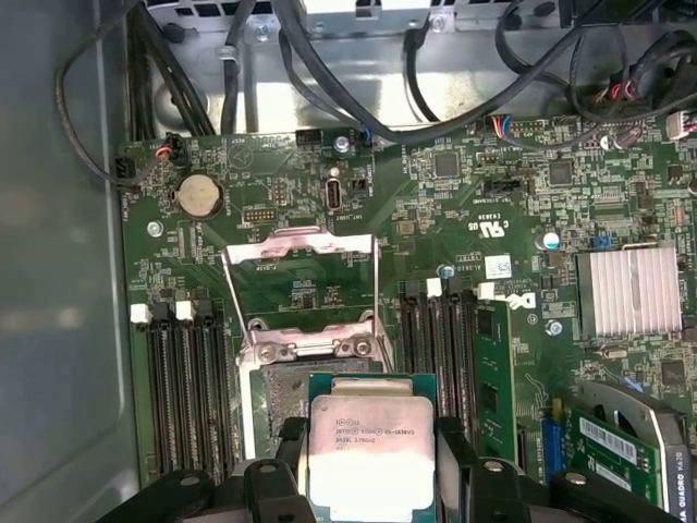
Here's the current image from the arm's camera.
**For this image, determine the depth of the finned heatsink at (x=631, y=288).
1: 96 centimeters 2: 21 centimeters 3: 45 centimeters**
2

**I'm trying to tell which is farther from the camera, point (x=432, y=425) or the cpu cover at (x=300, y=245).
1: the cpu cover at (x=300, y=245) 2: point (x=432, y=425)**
1

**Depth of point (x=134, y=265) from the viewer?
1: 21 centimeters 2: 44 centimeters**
1

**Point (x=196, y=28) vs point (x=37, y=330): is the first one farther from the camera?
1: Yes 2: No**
1

